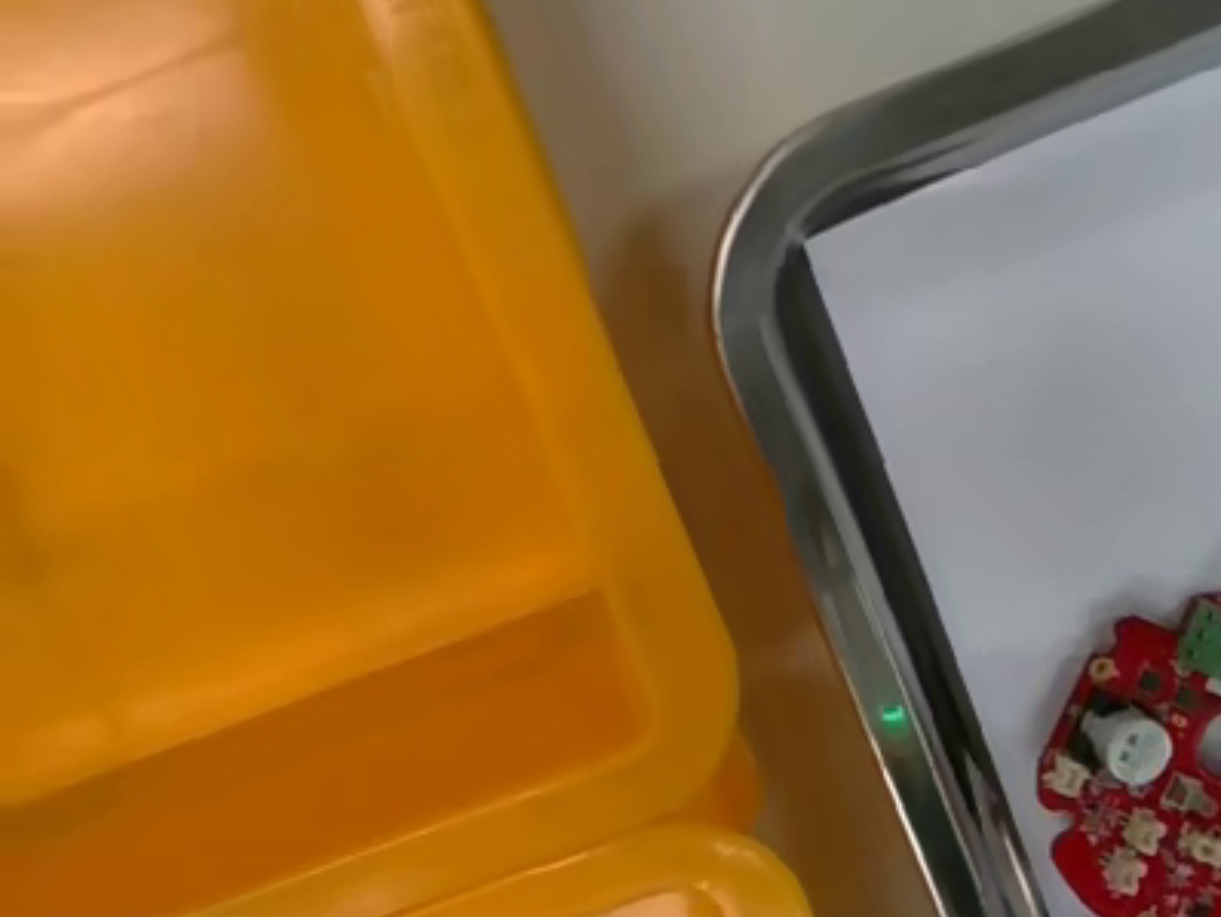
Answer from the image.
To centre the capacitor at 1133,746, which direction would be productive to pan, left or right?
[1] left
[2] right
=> 2
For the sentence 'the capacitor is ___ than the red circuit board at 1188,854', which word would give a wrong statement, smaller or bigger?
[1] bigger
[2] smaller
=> 1
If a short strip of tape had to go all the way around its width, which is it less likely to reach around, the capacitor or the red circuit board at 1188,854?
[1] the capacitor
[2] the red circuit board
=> 2
